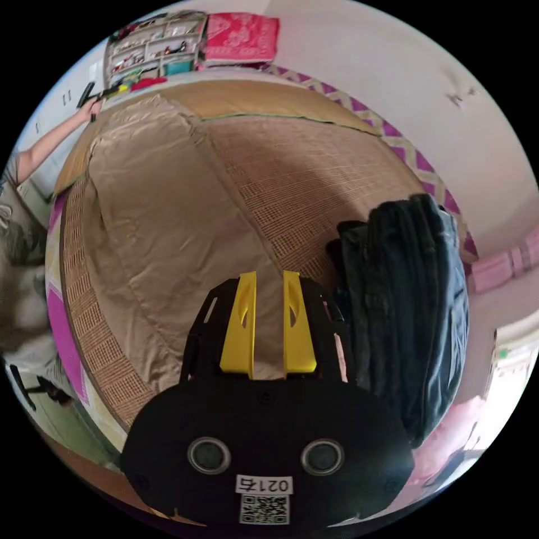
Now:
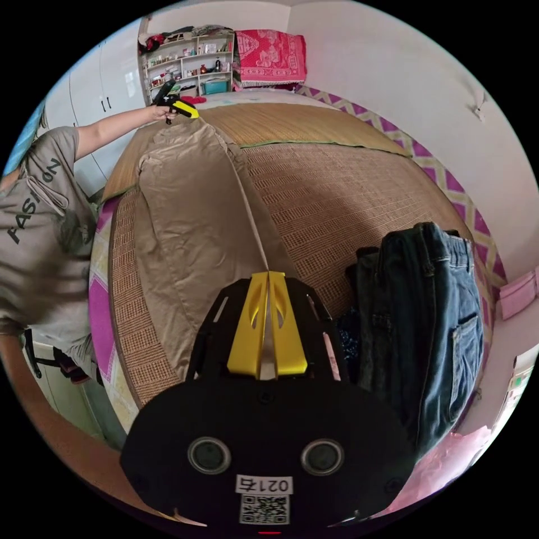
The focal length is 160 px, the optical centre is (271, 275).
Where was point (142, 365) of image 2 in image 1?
[113, 383]
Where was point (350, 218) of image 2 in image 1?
[325, 191]
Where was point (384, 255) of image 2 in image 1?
[375, 228]
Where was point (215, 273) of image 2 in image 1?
[176, 262]
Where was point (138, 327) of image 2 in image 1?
[99, 339]
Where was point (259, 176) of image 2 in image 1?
[222, 147]
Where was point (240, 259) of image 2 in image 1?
[204, 242]
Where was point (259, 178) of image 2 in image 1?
[222, 150]
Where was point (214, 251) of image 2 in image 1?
[173, 235]
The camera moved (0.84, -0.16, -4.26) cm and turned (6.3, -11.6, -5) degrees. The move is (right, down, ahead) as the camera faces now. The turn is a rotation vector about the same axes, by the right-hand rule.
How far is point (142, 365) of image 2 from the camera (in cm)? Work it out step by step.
Same point in image 1: (113, 383)
Lens distortion: too large to triangulate
Estimated depth ≈ 19.9 cm
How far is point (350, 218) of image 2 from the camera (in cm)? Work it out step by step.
Same point in image 1: (325, 191)
Lens distortion: too large to triangulate
Estimated depth ≈ 35.5 cm
